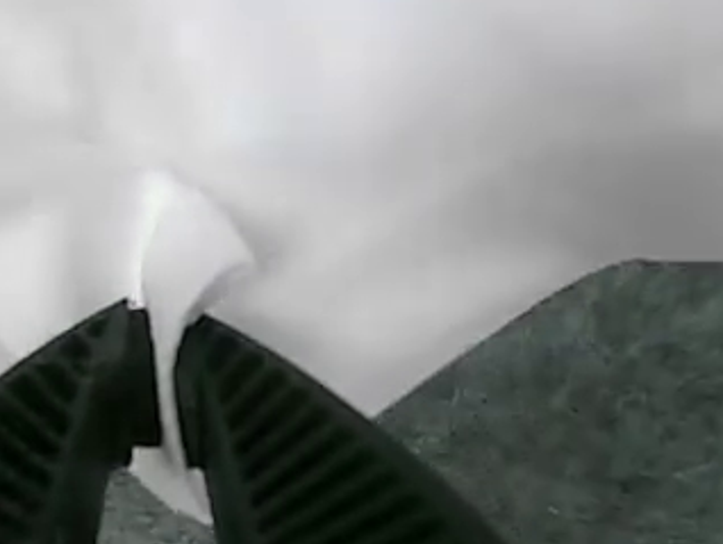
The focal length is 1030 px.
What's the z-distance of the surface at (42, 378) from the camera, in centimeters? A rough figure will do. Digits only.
11
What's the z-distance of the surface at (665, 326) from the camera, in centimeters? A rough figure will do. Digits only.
18
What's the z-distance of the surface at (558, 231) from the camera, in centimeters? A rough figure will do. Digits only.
16
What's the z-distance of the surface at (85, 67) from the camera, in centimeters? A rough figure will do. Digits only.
15
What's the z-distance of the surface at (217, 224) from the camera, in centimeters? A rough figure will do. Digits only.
15
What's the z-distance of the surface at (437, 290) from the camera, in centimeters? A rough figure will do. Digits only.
17
